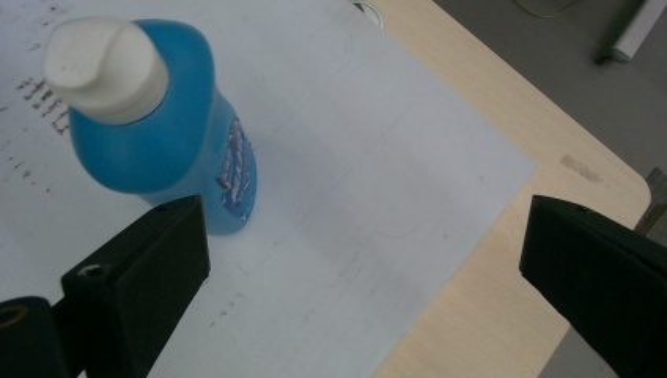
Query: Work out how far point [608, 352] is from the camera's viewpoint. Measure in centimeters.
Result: About 7.2 cm
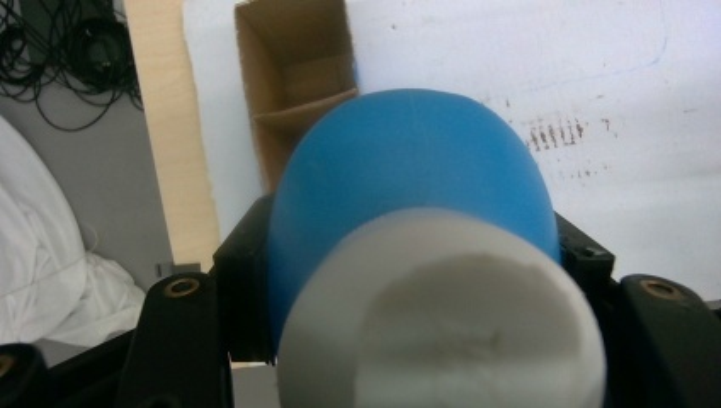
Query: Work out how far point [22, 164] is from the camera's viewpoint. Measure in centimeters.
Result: About 118.6 cm
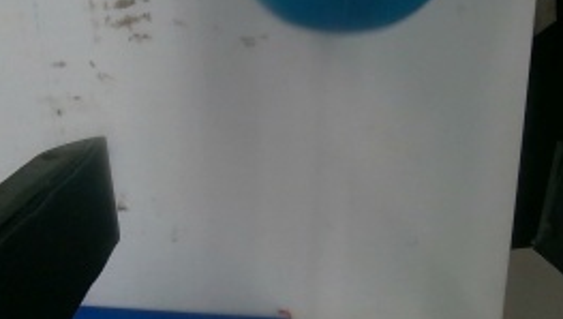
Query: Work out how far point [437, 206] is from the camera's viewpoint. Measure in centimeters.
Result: About 29.3 cm
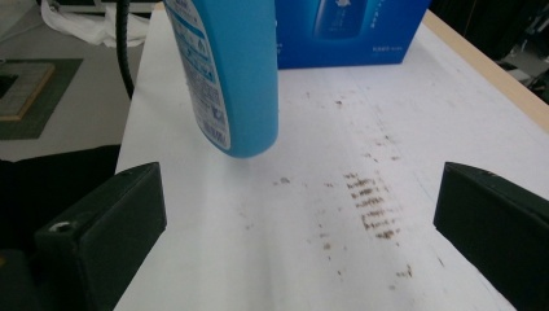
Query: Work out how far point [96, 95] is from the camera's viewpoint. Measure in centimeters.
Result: About 135.9 cm
